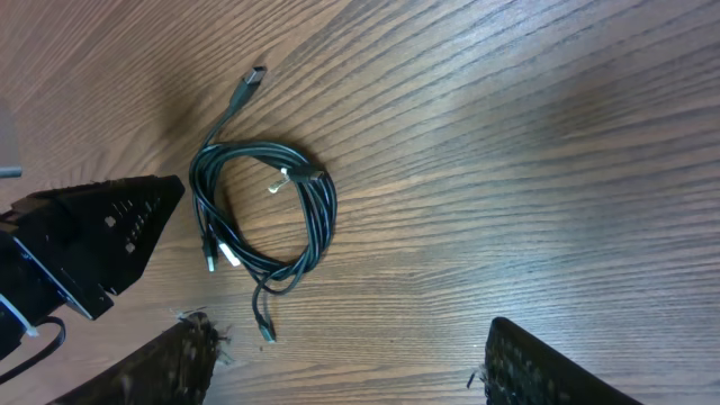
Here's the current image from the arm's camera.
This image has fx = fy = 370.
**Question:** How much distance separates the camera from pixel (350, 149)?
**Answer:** Roughly 26.3 cm.

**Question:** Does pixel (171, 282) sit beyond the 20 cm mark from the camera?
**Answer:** yes

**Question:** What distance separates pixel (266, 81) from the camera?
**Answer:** Roughly 27.3 cm from the viewpoint.

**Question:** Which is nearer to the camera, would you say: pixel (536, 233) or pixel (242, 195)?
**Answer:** Pixel (536, 233) is closer to the camera.

